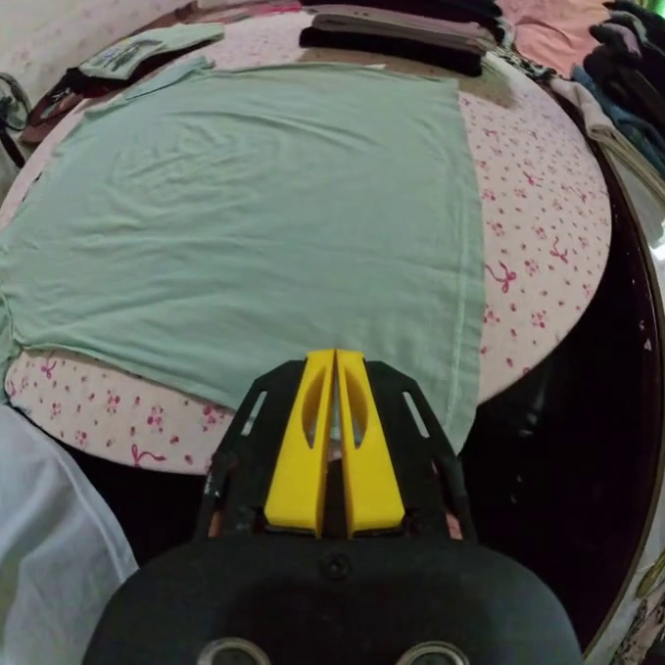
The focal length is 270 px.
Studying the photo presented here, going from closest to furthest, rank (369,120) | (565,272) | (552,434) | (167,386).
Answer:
(167,386) → (565,272) → (369,120) → (552,434)

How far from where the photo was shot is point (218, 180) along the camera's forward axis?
25.8cm

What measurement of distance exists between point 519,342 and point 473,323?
0.049 m

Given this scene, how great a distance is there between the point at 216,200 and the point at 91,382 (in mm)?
215

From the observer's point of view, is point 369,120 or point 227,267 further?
point 369,120

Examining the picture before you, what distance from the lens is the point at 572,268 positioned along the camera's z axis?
0.228 metres

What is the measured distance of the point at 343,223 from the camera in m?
0.235

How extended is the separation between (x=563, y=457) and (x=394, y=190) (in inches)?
21.81

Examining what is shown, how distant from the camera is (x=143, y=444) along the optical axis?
0.178 meters

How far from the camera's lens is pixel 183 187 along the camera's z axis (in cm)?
25.8

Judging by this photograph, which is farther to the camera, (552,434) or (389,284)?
(552,434)

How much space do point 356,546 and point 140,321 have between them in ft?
0.804

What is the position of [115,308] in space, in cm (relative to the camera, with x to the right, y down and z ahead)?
(-20.7, -2.6, 21.4)

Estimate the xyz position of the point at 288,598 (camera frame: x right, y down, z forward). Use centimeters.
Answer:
(-0.8, 4.9, 3.5)

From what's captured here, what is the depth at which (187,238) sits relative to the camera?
0.768 feet

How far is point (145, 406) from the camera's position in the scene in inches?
7.40

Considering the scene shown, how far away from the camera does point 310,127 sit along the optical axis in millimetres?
285

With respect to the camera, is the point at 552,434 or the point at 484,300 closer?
the point at 484,300

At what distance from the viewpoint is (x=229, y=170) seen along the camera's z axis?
0.263 metres

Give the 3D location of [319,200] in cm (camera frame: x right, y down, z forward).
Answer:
(-1.2, -12.5, 24.4)

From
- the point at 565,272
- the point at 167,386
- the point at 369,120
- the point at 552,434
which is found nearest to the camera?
the point at 167,386

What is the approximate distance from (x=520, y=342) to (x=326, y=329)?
16.5cm

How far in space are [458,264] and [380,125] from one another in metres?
0.214
